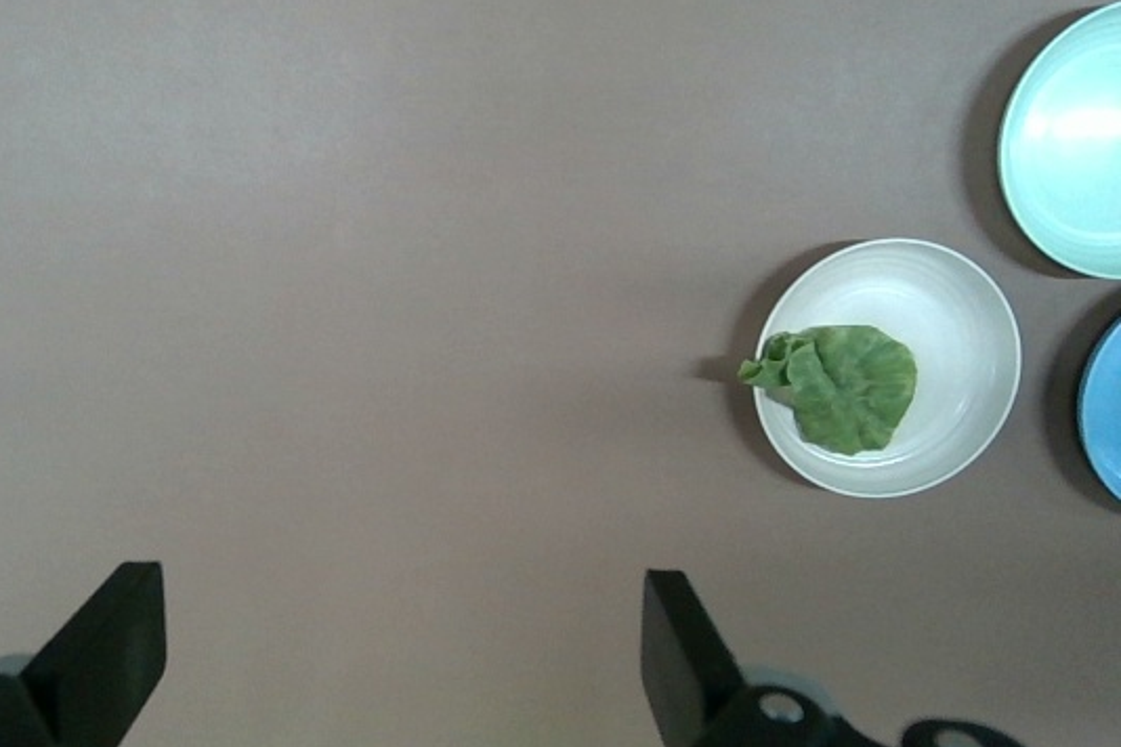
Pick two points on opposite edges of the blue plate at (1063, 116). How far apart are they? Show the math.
True size ≈ 16.1 cm
Edge pixels: (1060, 36), (1060, 261)
Apparent size = 261 − 36 = 225 px
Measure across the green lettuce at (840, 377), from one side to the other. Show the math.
True size ≈ 9.2 cm
Edge pixels: (799, 422), (883, 332)
Apparent size = √((883 − 799)² + (422 − 332)²) = 123 px
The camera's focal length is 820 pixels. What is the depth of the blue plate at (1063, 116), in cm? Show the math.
Depth = focal length × true size / apparent size = 820 × 16.1 / 225 = 58.7 cm
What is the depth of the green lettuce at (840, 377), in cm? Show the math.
Depth = focal length × true size / apparent size = 820 × 9.2 / 123 = 61.3 cm
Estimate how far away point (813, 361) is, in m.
0.601
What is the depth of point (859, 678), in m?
0.666
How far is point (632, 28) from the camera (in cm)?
59.1
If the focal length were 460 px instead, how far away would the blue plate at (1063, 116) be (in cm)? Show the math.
Depth = focal length × true size / apparent size = 460 × 16.1 / 225 = 32.9 cm
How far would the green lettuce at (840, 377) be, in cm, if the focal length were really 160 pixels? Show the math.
Depth = focal length × true size / apparent size = 160 × 9.2 / 123 = 12.0 cm
